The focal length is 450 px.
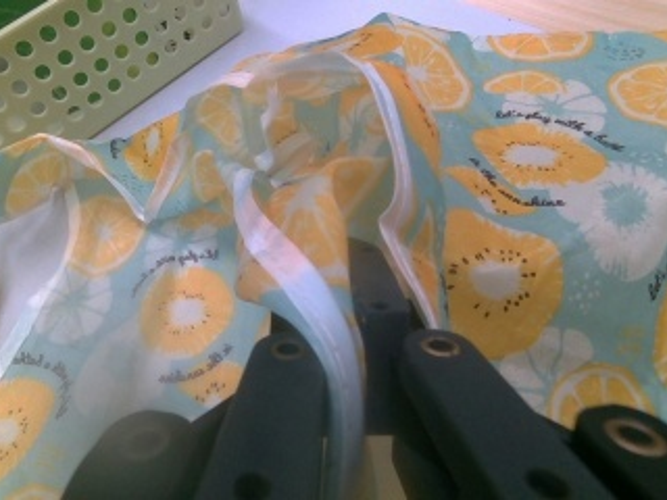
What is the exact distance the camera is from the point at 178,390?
0.18 meters

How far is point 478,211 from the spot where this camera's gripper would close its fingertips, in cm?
9.1

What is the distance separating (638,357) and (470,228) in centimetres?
7.4

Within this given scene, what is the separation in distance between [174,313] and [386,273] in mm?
138

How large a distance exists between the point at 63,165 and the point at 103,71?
0.230 ft

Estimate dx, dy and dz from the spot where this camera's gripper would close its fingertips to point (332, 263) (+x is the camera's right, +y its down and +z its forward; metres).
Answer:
(0.000, -0.004, -0.022)

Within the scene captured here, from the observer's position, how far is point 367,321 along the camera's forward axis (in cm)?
8.4

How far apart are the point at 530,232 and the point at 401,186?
86 millimetres

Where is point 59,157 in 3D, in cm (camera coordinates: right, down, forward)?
(-14.5, -4.9, 22.8)

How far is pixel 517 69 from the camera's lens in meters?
0.22

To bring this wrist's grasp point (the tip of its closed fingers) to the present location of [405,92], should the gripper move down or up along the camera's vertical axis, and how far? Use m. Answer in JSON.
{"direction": "up", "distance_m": 0.049}

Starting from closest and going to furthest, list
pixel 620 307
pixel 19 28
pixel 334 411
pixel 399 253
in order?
pixel 334 411 < pixel 399 253 < pixel 620 307 < pixel 19 28

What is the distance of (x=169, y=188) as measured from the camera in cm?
21.7

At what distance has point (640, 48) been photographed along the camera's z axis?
21.9 centimetres

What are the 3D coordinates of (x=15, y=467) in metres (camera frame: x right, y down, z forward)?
(-0.132, 0.091, 0.176)

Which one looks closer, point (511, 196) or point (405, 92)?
point (405, 92)

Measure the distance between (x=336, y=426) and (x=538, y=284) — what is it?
0.12 metres

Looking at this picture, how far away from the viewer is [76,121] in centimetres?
26.8

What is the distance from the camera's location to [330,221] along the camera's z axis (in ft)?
0.32

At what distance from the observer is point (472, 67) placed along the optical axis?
8.85 inches

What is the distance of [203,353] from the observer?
192mm

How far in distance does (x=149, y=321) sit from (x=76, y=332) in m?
0.04

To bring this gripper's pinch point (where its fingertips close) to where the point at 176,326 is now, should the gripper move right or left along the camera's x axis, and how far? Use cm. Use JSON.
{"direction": "left", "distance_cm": 7.0}

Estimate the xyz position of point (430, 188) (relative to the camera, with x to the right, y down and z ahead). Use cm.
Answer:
(2.6, -1.7, 12.6)

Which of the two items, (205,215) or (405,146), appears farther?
(205,215)

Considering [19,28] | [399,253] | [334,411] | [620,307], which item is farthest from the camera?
[19,28]

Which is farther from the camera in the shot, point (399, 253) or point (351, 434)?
point (399, 253)
